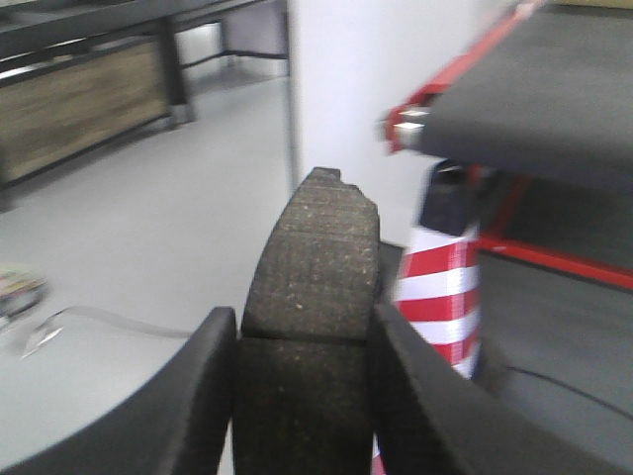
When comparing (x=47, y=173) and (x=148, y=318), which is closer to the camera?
(x=148, y=318)

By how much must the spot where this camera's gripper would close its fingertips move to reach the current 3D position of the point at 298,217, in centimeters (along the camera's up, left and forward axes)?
(3.0, 0.2, 1.7)

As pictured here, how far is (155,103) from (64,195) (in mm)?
794

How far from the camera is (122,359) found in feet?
4.795

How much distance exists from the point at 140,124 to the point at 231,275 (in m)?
1.437

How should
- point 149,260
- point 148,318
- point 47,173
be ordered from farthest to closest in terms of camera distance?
point 47,173, point 149,260, point 148,318

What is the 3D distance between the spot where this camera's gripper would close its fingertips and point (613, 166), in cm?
80.5

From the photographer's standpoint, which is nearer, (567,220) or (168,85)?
(567,220)

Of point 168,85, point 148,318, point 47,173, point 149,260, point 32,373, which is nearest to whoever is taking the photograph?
point 32,373

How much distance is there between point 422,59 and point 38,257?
1.614m

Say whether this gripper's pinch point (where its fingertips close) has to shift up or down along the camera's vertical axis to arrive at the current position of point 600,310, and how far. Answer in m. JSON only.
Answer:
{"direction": "down", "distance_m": 0.213}

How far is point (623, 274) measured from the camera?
1464mm

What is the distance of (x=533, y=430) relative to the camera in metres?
0.071

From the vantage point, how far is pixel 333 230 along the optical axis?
0.123 m

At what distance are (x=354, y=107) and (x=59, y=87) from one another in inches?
61.55

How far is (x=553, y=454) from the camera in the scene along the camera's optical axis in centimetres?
6.3

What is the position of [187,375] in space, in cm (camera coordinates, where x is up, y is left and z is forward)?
(-2.7, 2.0, 8.3)

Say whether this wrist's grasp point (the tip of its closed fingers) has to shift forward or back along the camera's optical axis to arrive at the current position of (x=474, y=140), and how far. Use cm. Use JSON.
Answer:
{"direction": "forward", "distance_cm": 73.8}

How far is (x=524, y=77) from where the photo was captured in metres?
1.009

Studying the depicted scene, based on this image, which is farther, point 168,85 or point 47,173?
point 168,85

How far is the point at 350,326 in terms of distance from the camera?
0.315ft

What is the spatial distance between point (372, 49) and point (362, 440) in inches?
56.49

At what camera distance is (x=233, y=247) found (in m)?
1.924

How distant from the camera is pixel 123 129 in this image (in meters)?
2.710

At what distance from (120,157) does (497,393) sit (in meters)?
2.242

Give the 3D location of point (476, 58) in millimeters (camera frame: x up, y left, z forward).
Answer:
(357, -388, 1119)

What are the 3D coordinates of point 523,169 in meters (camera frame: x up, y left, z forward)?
(0.078, -0.367, 0.828)
